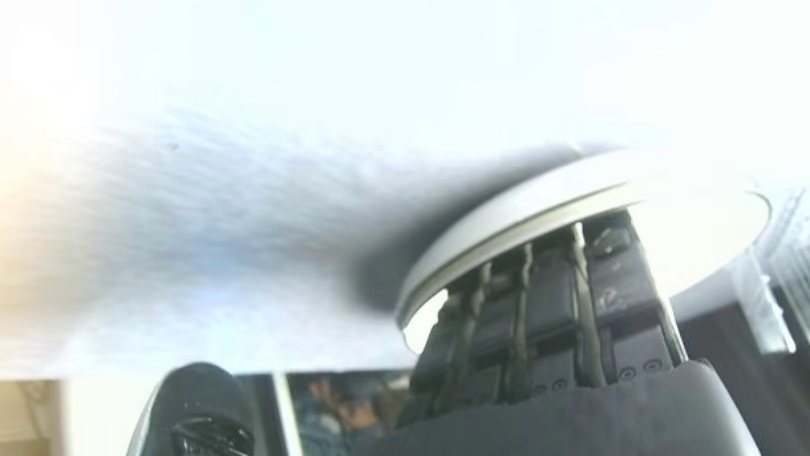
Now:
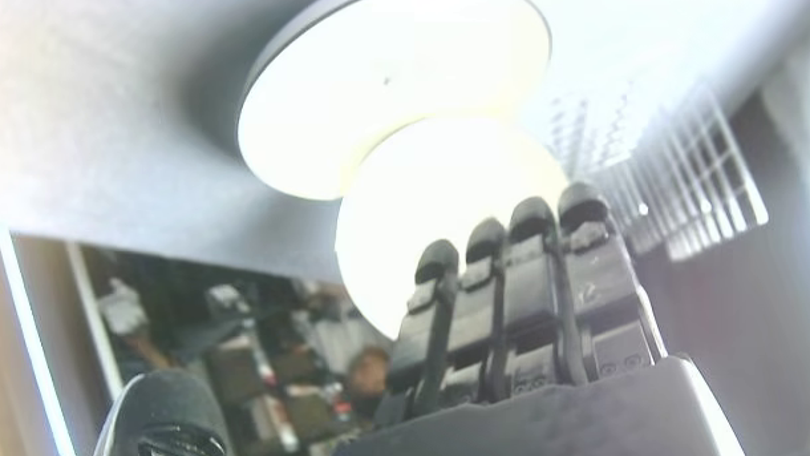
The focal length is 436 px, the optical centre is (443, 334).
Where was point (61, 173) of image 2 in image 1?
[254, 338]
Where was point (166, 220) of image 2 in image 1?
[340, 350]
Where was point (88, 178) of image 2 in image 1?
[276, 337]
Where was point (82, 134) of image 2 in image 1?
[271, 314]
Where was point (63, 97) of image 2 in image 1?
[253, 296]
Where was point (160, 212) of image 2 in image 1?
[335, 347]
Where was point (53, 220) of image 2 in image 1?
[249, 364]
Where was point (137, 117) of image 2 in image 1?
[316, 297]
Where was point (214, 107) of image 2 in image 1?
[383, 279]
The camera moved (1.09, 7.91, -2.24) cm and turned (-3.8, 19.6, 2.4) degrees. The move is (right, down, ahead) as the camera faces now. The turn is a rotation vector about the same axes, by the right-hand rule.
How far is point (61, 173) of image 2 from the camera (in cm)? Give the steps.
Same point in image 1: (254, 338)
Lens distortion: small
Corrected for the turn = (254, 338) rotated by (3.8, -19.6, -2.4) degrees = (35, 320)
Parallax in y = 320 - 173 = 147 px
Pixels from centre = 320 - 334 = -14 px
Depth = (focal length * move down - pixels from centre * move ahead) / parallax = (436 * 7.91 - (-14) * (-2.24)) / 147 = (3448.76 - 31.36) / 147 = 3417.4 / 147 = 23.2 cm
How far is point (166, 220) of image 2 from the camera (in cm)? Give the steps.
Same point in image 1: (340, 350)
Lens distortion: small
Corrected for the turn = (340, 350) rotated by (3.8, -19.6, -2.4) degrees = (161, 329)
Parallax in y = 329 - 220 = 109 px
Pixels from centre = 329 - 334 = -5 px
Depth = (focal length * move down - pixels from centre * move ahead) / parallax = (436 * 7.91 - (-5) * (-2.24)) / 109 = (3448.76 - 11.2) / 109 = 3437.56 / 109 = 31.5 cm
